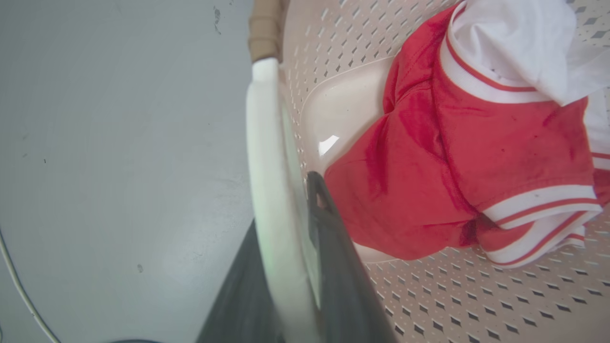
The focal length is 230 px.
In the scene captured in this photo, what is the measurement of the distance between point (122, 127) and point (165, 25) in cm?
18.0

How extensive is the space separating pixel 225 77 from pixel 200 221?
0.231 m

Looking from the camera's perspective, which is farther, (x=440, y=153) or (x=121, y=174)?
(x=121, y=174)

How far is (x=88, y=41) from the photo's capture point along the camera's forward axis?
14.33 inches

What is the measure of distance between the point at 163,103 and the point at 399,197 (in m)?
0.374

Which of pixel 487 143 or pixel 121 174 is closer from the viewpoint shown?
pixel 487 143

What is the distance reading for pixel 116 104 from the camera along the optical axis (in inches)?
14.68

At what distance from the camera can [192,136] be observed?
36.6 cm

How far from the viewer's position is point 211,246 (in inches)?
14.80

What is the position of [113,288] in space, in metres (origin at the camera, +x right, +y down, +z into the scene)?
(-0.316, 0.207, 0.374)

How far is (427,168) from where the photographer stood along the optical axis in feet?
0.774

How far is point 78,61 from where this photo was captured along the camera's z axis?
366 mm

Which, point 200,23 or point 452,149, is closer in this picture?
point 452,149

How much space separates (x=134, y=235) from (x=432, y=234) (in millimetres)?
432

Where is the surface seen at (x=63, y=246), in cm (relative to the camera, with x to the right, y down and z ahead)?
(-40.8, 13.9, 37.5)

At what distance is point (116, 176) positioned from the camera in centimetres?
37.2

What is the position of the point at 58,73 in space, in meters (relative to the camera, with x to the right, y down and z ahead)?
(-0.408, -0.152, 0.367)

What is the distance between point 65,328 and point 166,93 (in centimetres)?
44.3

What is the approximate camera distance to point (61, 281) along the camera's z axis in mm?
372

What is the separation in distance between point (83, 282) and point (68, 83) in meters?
0.334

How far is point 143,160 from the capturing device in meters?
0.369
